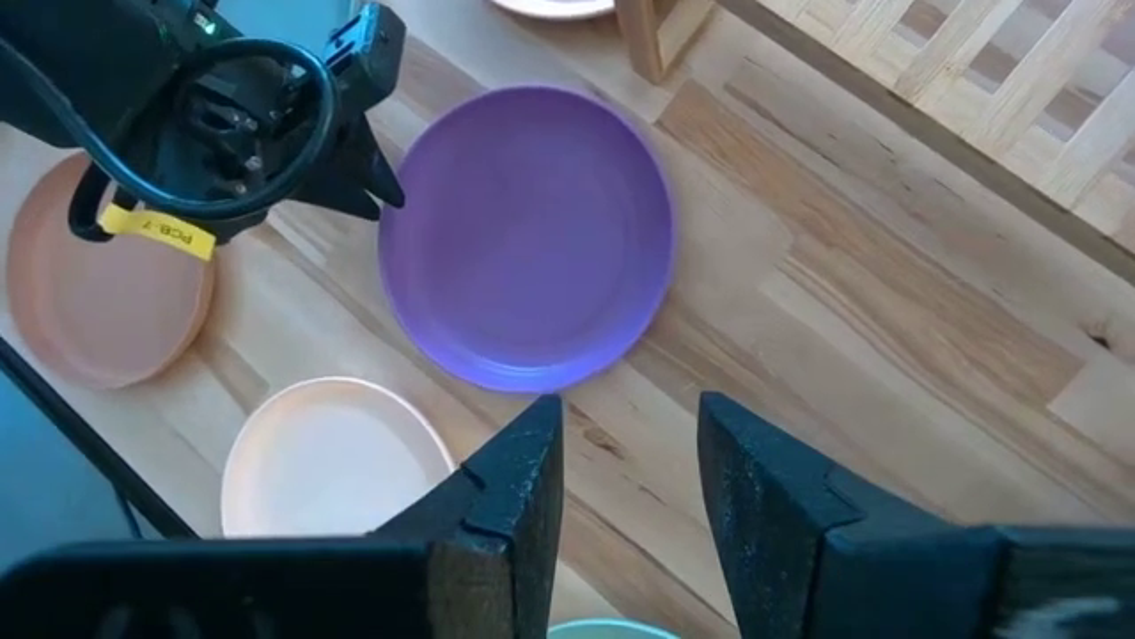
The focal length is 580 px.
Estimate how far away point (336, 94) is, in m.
0.26
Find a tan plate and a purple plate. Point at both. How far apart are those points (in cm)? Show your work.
Tan plate: at (109, 300), depth ≈ 46.2 cm
Purple plate: at (525, 245), depth ≈ 39.3 cm
Offset across the image ≈ 34.8 cm
Depth offset = 46.2 - 39.3 = 6.9 cm
Distance = √(offset across the image² + depth offset²) = √(34.8² + 6.9²) = 35.5 cm
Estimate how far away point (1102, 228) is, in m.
0.18
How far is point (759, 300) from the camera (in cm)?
36.4
